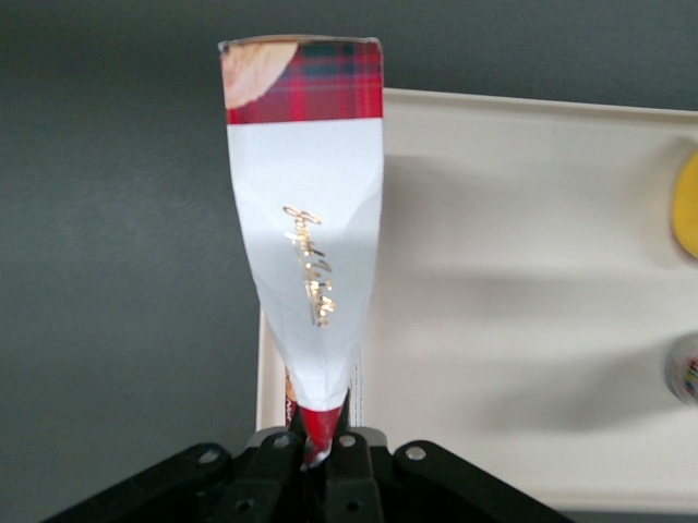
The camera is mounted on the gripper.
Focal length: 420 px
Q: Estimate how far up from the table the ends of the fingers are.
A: The tool tip's height over the table is 12.2 centimeters.
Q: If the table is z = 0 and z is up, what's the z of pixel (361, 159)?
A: Pixel (361, 159) is 17.2 centimeters above the table.
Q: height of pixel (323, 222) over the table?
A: Relative to the table, the height of pixel (323, 222) is 17.2 centimeters.
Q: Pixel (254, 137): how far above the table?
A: Measured up from the table, pixel (254, 137) is at 17.2 centimeters.
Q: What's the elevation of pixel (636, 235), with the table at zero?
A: Pixel (636, 235) is 0.0 centimeters above the table.
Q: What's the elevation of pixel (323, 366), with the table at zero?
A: Measured up from the table, pixel (323, 366) is at 16.9 centimeters.
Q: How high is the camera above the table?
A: The lens's height over the table is 28.0 centimeters.
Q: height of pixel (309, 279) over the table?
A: Measured up from the table, pixel (309, 279) is at 17.2 centimeters.
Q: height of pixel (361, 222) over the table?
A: Relative to the table, the height of pixel (361, 222) is 17.1 centimeters.
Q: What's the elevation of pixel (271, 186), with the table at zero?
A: Relative to the table, the height of pixel (271, 186) is 17.2 centimeters.
